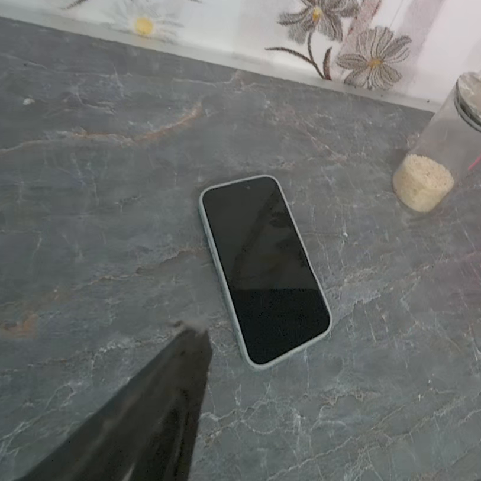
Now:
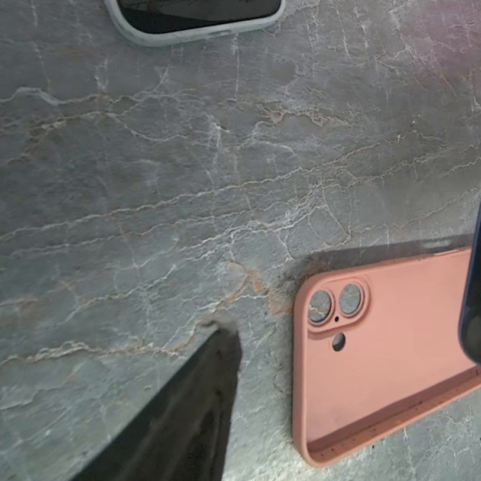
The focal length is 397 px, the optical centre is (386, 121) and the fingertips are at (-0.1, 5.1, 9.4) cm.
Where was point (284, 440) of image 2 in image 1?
out of view
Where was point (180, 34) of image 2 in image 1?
[277, 360]
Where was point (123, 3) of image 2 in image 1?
[248, 346]
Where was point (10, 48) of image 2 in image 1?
[198, 391]
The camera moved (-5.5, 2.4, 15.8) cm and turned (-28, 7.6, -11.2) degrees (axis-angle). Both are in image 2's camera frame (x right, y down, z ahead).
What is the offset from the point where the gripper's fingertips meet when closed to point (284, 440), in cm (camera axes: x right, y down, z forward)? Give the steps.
Same point in image 1: out of view, so can't triangulate
Depth by eye: about 17.2 cm
Right of the camera: about -4.5 cm
Down from the camera: about 13.0 cm
Offset = (right, down, depth) - fingertips = (-4.5, 13.0, 17.2) - (-0.1, 5.1, 9.4) = (-4.4, 7.9, 7.8) cm
Would the fingertips close on that exact spot? no
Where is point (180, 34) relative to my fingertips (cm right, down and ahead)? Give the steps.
Same point in image 1: (277, 360)
Lens distortion: small, but non-square pixels can throw off triangulation
Depth by eye: about 16.5 cm
Right of the camera: about -8.6 cm
Down from the camera: about -3.4 cm
Offset = (right, down, depth) - fingertips = (-8.6, -3.4, 16.5) - (-0.1, 5.1, 9.4) = (-8.5, -8.5, 7.1) cm
Would the fingertips close on that exact spot? no
